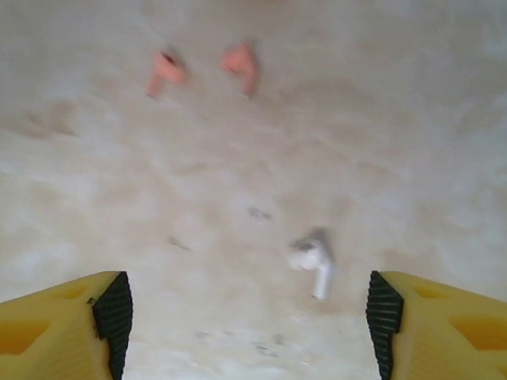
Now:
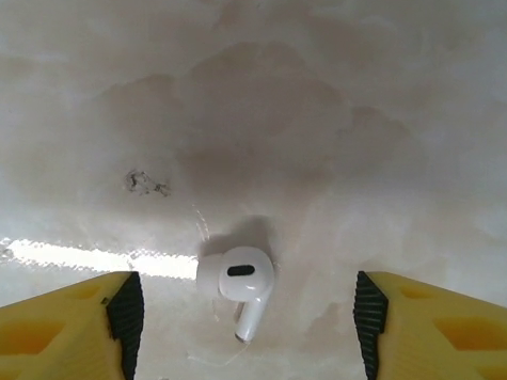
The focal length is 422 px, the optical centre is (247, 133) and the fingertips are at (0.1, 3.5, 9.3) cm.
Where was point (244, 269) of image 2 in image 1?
[308, 246]
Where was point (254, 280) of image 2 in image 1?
[314, 252]
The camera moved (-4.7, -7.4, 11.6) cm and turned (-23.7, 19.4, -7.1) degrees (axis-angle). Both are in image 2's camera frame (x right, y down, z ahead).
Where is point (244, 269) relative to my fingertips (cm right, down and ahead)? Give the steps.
In image 1: (308, 246)
Lens distortion: small
With the camera's turn undone = (308, 246) rotated by (23.7, -19.4, 7.1) degrees = (159, 65)
Parallax in y = 65 - 269 = -204 px
Pixels from centre = 65 - 133 = -68 px
Depth = (focal length * move down - pixels from centre * move ahead) / parallax = (422 * (-7.4) - (-68) * 11.6) / (-204) = (-3122.8 - (-788.8)) / (-204) = -2334 / (-204) = 11.4 cm
Right of the camera = (x - centre x) * depth / focal length = (244 - 247) * 11.4 / 422 = -0.1 cm
Down from the camera = (y - centre y) * depth / focal length = (269 - 133) * 11.4 / 422 = 3.7 cm
Offset = (right, down, depth) - fingertips = (-0.1, 3.7, 11.4) - (0.1, 3.5, 9.3) = (-0.2, 0.2, 2.1) cm
Is that point where the fingertips would close? no
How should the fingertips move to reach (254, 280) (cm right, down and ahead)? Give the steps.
In image 1: (314, 252)
Lens distortion: small
With the camera's turn undone = (314, 252) rotated by (23.7, -19.4, 7.1) degrees = (164, 71)
Parallax in y = 71 - 280 = -209 px
Pixels from centre = 71 - 133 = -62 px
Depth = (focal length * move down - pixels from centre * move ahead) / parallax = (422 * (-7.4) - (-62) * 11.6) / (-209) = (-3122.8 - (-719.2)) / (-209) = -2403.6 / (-209) = 11.5 cm
Right of the camera = (x - centre x) * depth / focal length = (254 - 247) * 11.5 / 422 = 0.2 cm
Down from the camera = (y - centre y) * depth / focal length = (280 - 133) * 11.5 / 422 = 4.0 cm
Offset = (right, down, depth) - fingertips = (0.2, 4.0, 11.5) - (0.1, 3.5, 9.3) = (0.1, 0.5, 2.2) cm
Is that point where the fingertips would close? no
